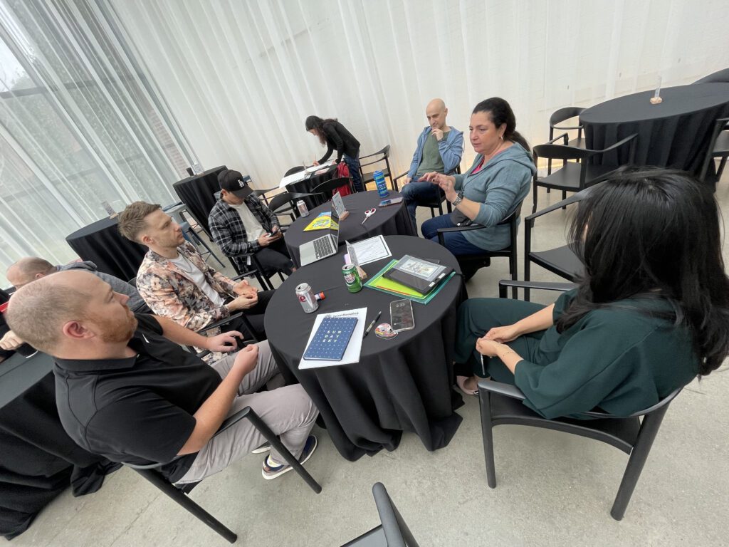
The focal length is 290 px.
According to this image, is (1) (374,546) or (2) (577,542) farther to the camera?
(2) (577,542)

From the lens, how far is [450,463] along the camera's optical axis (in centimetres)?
130

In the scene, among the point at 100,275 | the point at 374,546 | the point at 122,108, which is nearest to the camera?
the point at 374,546

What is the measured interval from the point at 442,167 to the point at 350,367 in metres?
2.49

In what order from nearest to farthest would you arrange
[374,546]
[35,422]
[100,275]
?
[374,546]
[35,422]
[100,275]

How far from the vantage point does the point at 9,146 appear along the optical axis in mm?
3354

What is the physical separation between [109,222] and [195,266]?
234cm

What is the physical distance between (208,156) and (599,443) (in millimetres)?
6376

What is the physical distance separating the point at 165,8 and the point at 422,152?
448cm

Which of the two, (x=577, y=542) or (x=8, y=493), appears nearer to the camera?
(x=577, y=542)

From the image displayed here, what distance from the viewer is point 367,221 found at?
2010mm

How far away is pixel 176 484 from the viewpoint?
1.12 m

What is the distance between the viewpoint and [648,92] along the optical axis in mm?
2475

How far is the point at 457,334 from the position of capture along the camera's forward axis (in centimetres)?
132

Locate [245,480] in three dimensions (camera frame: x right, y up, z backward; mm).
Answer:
(-603, -1052, -1487)

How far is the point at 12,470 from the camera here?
1.40 metres

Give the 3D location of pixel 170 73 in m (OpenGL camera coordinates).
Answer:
(-3.13, 3.23, -4.71)

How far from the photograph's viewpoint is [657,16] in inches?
99.3

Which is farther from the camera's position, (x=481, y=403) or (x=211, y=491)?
(x=211, y=491)

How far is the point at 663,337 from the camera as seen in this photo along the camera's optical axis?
0.66 metres

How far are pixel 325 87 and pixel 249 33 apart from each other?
1270 mm

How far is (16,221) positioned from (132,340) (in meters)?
4.13

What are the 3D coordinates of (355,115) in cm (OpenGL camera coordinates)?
(-13, 224, -415)
